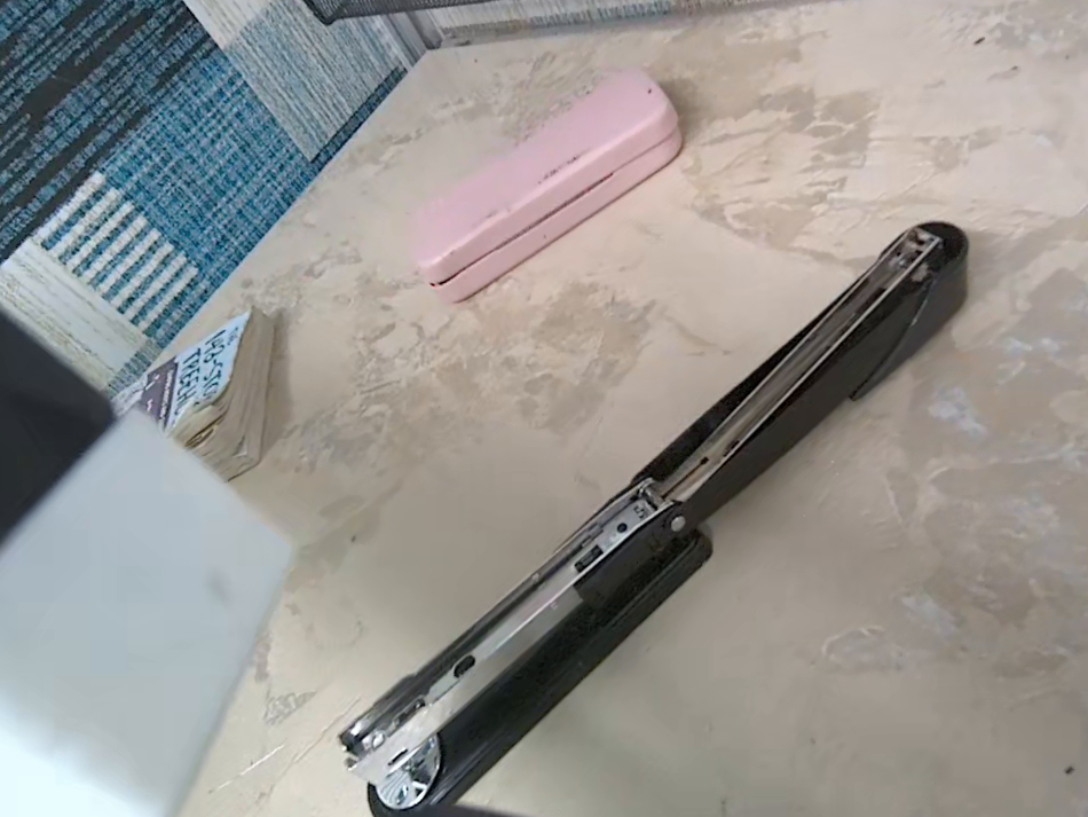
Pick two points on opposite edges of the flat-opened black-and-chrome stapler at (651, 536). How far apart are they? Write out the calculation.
Actual size ≈ 28.3 cm
Edge pixels: (367, 796), (968, 249)
Apparent size = √((968 − 367)² + (796 − 249)²) = 813 px
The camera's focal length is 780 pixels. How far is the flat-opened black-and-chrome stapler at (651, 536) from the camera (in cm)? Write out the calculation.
Distance = focal length × actual size ÷ apparent size = 780 × 28.3 ÷ 813 = 27.2 cm
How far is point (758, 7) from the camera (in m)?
0.489
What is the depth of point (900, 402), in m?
0.282
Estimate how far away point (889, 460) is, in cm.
27.2
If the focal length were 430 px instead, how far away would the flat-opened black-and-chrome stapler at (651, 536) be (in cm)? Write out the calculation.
Distance = focal length × actual size ÷ apparent size = 430 × 28.3 ÷ 813 = 15.0 cm
